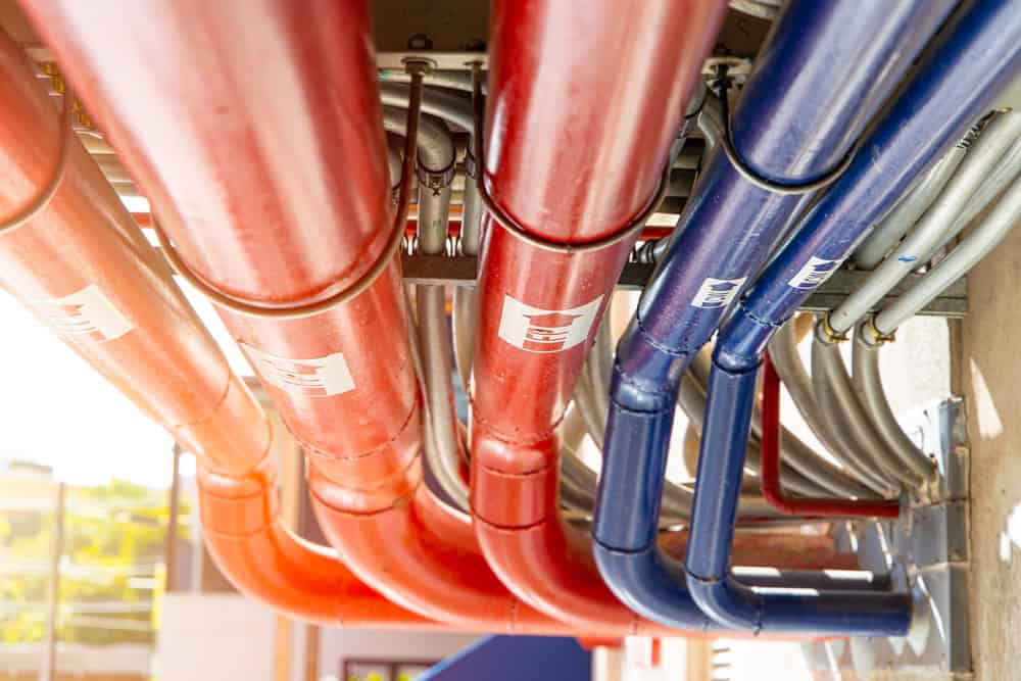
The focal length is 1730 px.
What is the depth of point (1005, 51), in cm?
165.3
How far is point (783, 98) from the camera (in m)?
1.65
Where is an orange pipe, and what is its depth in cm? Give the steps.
Position in the image: (286, 558)
Edge pixels: (198, 491), (447, 630)
Size in the image = sqrt((447 - 198)^2 + (630 - 491)^2) = 285 px
True size ≈ 45.8 cm
Distance = focal length * true size / size in the image = 1730 * 45.8 / 285 = 278.0 cm
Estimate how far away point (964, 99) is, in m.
1.70
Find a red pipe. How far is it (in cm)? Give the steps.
Position in the image: (774, 470)
Edge pixels: (764, 361), (841, 517)
Size in the image = sqrt((841 - 764)^2 + (517 - 361)^2) = 174 px
True size ≈ 25.3 cm
Distance = focal length * true size / size in the image = 1730 * 25.3 / 174 = 251.5 cm
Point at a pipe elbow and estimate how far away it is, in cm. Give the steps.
Position in the image: (650, 588)
Edge pixels: (592, 546), (713, 631)
Size in the image = sqrt((713 - 592)^2 + (631 - 546)^2) = 148 px
True size ≈ 21.4 cm
Distance = focal length * true size / size in the image = 1730 * 21.4 / 148 = 250.1 cm
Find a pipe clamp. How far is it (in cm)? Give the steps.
Position in the image: (521, 230)
Edge pixels: (476, 150), (625, 240)
Size in the image = sqrt((625 - 476)^2 + (240 - 150)^2) = 174 px
True size ≈ 17.3 cm
Distance = focal length * true size / size in the image = 1730 * 17.3 / 174 = 172.0 cm
